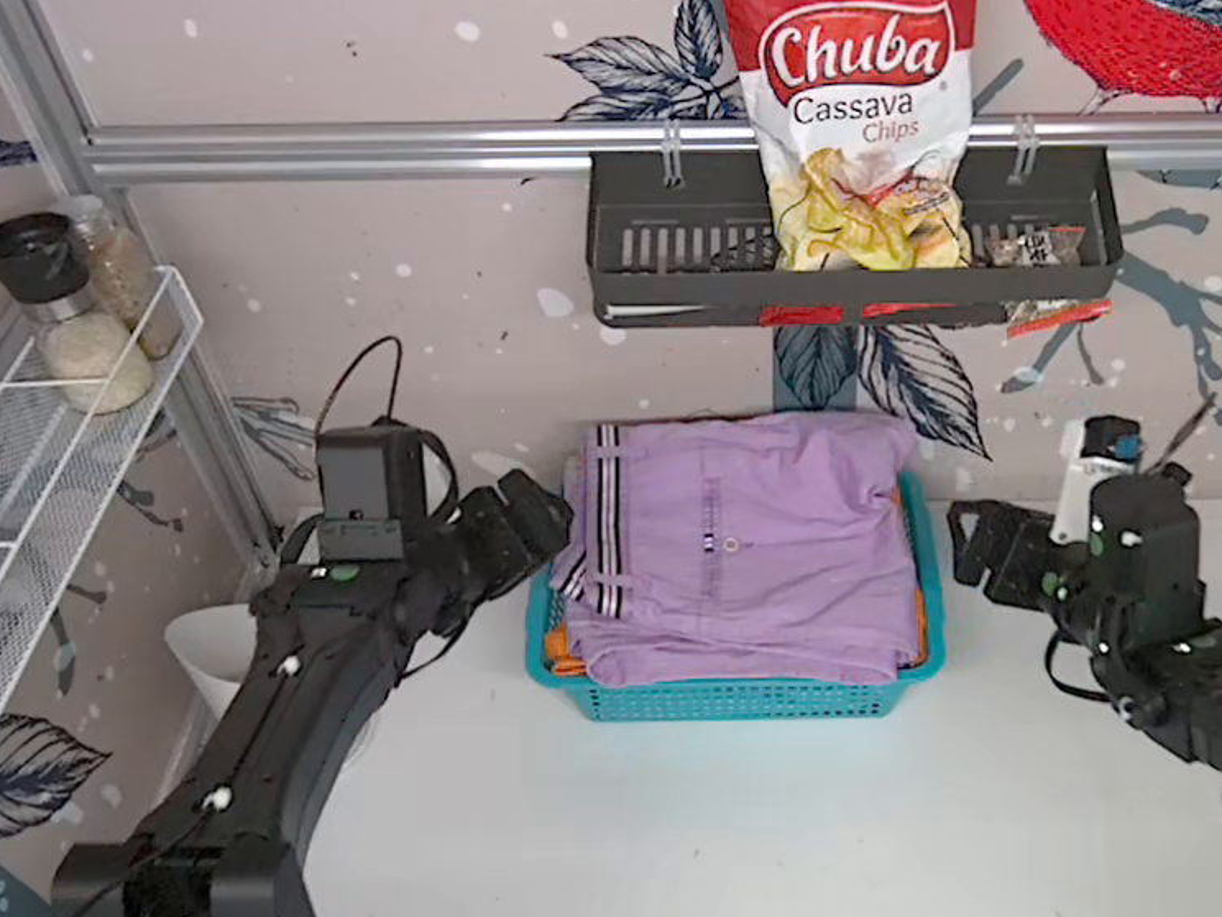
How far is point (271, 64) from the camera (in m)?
0.916
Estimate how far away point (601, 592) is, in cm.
98.0
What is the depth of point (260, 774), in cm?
53.6
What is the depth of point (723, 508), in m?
1.065
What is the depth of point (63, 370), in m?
0.847
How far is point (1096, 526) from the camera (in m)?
0.735
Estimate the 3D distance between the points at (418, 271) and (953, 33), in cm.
51.7
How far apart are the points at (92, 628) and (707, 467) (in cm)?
53.5
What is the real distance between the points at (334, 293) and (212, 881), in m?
0.747
